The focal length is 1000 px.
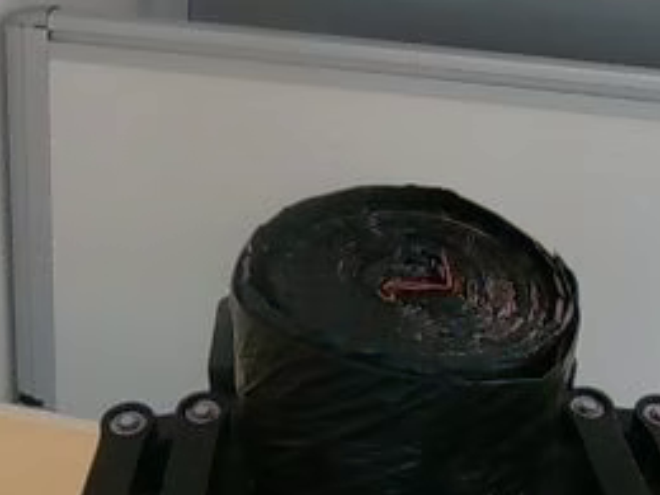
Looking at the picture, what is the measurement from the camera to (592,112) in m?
0.654

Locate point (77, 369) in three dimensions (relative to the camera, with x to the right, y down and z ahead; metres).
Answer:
(-0.193, 0.093, 0.776)

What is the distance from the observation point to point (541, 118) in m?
0.660

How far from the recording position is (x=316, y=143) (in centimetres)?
69.0

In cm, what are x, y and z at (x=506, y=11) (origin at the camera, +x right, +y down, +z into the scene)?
(18.1, -24.2, 101.5)

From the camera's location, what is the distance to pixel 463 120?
0.668m

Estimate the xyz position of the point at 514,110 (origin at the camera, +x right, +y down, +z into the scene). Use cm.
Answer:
(12.3, -9.1, 66.0)

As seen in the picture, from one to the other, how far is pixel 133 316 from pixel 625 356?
0.362m

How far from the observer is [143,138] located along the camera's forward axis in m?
0.709

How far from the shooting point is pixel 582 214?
0.679m

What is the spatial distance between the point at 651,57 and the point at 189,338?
56.7cm

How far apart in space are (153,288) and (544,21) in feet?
1.677

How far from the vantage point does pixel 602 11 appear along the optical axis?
1.000 metres

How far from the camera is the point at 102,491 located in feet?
0.481

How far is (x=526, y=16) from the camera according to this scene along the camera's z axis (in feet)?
3.322

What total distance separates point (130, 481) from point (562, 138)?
55.8 centimetres

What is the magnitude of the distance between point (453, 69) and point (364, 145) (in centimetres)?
8.1
